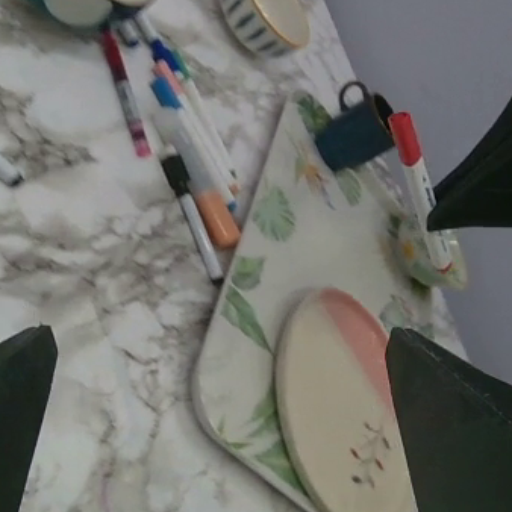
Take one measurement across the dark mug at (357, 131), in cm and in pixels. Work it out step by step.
Real span ≈ 7.1 cm
Edges: (332, 118), (388, 148)
Span in the image = √((388 - 332)² + (148 - 118)²) = 64 px
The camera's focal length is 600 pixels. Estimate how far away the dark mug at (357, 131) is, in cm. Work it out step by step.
Depth = focal length · real span / span in the image = 600 · 7.1 / 64 = 66.6 cm
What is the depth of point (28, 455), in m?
0.133
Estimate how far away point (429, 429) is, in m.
0.117
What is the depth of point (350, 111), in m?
0.645
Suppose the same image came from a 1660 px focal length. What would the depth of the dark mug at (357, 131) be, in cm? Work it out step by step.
Depth = focal length · real span / span in the image = 1660 · 7.1 / 64 = 184.2 cm
